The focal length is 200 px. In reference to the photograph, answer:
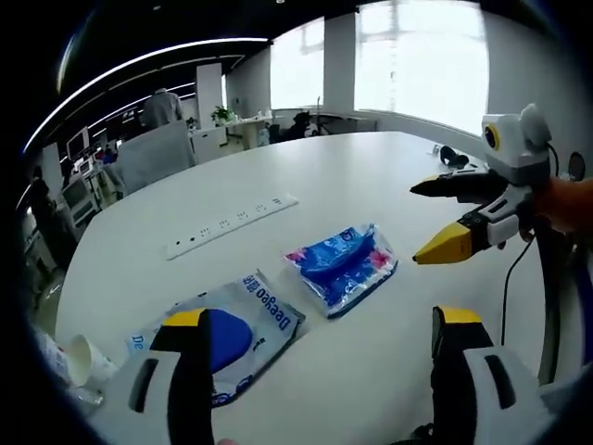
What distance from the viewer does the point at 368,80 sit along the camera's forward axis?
1.953m

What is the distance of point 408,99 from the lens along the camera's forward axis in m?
1.723

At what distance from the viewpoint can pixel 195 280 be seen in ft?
0.800

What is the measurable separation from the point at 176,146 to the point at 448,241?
1.198m

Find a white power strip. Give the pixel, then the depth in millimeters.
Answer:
(232, 221), 366 millimeters

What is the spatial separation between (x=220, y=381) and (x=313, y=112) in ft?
10.699

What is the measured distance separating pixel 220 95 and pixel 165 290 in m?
5.738

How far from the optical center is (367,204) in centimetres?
41.4

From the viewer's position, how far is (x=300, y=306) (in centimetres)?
22.0

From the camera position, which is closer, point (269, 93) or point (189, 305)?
point (189, 305)

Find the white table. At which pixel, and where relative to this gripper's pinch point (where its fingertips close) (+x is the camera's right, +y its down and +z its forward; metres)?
(306,176), offset (-0.021, -0.198, 0.418)

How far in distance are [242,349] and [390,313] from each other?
0.564ft

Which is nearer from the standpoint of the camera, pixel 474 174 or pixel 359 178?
pixel 474 174

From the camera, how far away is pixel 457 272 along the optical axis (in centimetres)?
24.9

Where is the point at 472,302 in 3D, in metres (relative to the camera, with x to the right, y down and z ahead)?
(0.226, 0.106, 0.199)

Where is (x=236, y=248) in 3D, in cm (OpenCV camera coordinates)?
(-12.7, 3.3, 30.2)

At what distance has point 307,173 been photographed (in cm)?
56.2

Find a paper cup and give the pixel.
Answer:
(85, 358)

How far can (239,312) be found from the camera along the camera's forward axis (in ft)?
0.656

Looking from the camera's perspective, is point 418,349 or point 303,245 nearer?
point 418,349
